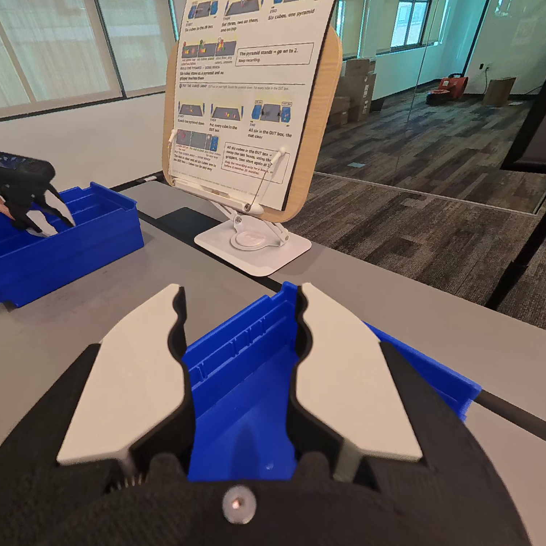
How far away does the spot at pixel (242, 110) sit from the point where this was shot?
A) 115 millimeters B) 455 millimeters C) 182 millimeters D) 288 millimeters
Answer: B
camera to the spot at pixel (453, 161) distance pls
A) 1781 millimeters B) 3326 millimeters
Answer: B
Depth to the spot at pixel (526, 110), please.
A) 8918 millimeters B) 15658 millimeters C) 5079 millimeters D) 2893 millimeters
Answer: C
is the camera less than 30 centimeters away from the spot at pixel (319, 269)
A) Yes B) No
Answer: B
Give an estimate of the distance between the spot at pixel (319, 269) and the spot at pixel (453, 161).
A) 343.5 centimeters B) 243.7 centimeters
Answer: A
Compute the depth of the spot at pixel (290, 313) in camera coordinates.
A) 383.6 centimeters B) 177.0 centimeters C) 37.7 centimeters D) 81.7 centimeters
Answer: C
